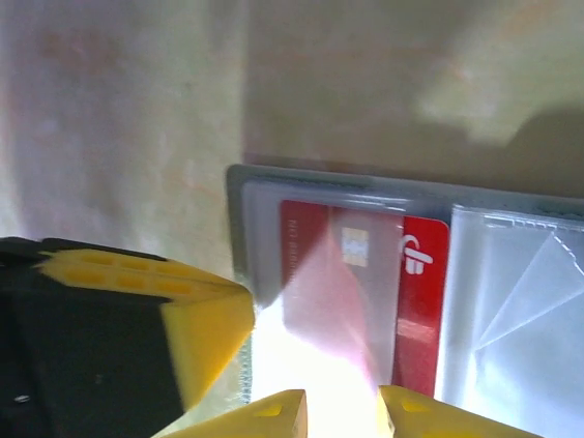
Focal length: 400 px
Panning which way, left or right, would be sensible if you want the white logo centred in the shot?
right
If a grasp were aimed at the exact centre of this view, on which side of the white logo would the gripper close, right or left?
left
